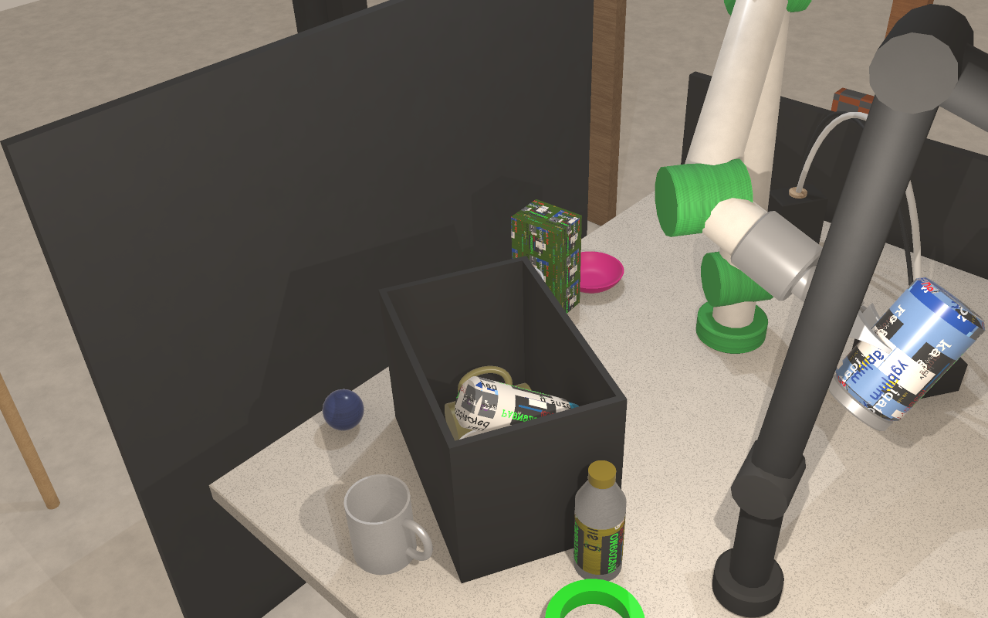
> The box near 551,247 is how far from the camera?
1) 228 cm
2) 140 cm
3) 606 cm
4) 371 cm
2
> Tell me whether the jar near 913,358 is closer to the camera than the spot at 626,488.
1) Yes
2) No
1
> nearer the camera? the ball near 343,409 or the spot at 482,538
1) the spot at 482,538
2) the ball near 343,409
1
